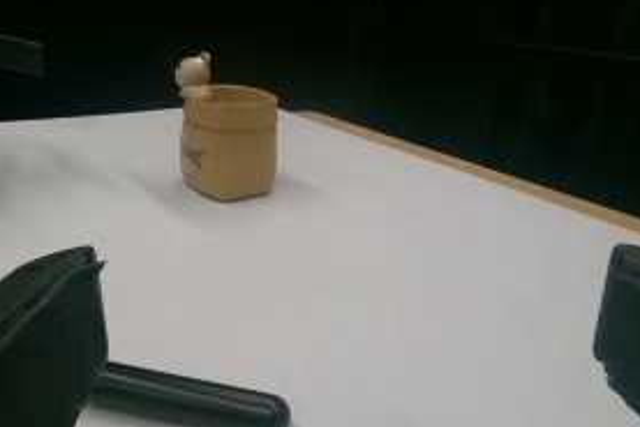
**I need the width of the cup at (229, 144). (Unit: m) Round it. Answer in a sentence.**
The breadth of the cup at (229, 144) is about 0.07 m.

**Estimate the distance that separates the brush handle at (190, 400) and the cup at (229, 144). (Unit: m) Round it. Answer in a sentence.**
Measured in 3D, the distance from the brush handle at (190, 400) to the cup at (229, 144) is 0.23 m.

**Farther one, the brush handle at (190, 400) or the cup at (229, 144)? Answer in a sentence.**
Between the brush handle at (190, 400) and the cup at (229, 144), the object deeper in the scene is the cup.

